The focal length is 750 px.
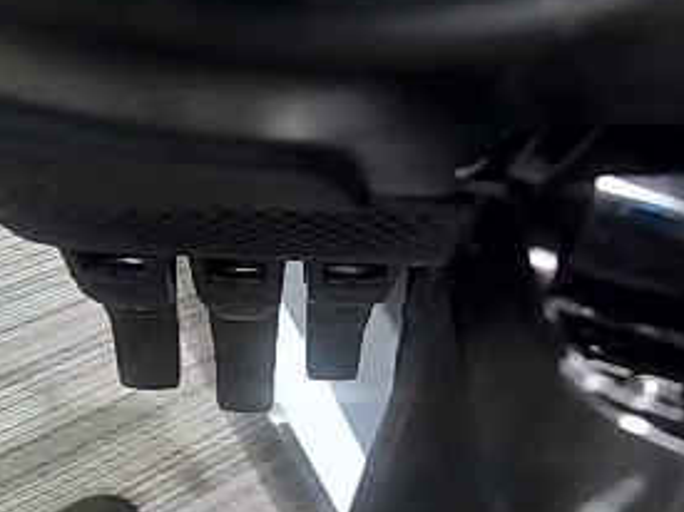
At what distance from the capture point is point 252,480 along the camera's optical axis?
60.2 cm

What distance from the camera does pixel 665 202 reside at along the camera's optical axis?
0.220ft

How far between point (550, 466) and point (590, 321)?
0.56 inches

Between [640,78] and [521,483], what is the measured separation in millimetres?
36

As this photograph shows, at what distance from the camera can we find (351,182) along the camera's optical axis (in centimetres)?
6.7

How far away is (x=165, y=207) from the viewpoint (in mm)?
73

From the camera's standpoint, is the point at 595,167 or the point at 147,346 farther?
the point at 147,346

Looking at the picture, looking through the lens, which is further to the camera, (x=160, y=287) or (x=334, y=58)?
(x=160, y=287)

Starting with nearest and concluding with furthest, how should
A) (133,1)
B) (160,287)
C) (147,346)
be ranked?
(133,1)
(160,287)
(147,346)

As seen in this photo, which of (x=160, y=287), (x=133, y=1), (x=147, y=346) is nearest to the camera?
(x=133, y=1)

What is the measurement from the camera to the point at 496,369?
71mm

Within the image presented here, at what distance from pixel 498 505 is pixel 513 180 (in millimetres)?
31

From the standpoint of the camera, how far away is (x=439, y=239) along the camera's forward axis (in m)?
0.082

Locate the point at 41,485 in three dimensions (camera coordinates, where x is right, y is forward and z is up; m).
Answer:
(-0.219, 0.526, -0.166)

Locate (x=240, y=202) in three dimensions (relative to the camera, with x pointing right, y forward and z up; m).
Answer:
(-0.009, 0.070, 0.005)

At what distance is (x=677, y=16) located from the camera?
5.5cm

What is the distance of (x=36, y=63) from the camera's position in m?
0.057

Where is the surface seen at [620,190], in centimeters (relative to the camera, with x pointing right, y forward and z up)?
(2.4, 6.7, 0.5)

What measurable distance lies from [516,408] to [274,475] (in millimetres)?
571

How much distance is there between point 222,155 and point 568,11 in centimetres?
2.7

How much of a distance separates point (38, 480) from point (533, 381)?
1.762ft

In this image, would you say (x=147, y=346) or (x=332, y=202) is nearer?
(x=332, y=202)

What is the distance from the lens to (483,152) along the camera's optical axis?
67 millimetres
